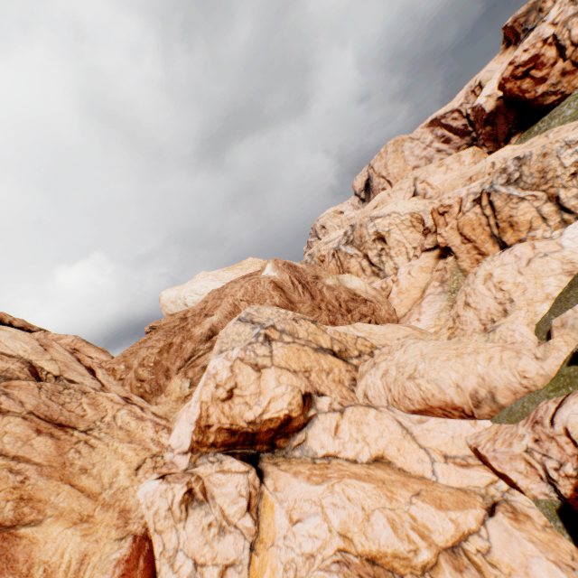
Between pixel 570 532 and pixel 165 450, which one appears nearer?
pixel 570 532

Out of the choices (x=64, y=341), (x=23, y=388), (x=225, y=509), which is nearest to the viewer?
(x=225, y=509)

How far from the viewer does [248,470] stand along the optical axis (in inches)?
385

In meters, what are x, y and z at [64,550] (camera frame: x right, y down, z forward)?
(-5.85, 6.81, 7.53)

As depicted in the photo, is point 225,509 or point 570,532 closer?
point 570,532

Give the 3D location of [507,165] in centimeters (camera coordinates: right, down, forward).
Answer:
(1837, -1038, 2434)

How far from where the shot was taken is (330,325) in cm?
2120

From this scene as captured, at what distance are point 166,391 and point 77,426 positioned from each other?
13.7 feet

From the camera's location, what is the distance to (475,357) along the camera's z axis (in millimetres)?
9562

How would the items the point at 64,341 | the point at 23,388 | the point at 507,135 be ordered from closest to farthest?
the point at 23,388 → the point at 64,341 → the point at 507,135

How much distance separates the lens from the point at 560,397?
746cm

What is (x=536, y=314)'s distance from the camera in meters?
9.64

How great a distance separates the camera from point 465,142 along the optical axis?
75.6m

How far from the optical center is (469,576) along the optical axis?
20.8 feet

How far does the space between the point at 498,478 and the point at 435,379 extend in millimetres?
2945

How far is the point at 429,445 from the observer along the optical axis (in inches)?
369

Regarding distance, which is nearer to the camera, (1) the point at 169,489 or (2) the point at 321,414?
(1) the point at 169,489

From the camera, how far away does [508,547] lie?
6.47 meters

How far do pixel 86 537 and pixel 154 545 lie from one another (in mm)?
2012

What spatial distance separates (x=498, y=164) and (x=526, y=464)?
135ft

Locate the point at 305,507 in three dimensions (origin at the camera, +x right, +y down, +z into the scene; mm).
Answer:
(478, 6244, 8273)

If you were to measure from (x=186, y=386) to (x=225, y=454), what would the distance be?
5.76m

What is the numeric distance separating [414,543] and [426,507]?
1.01 m
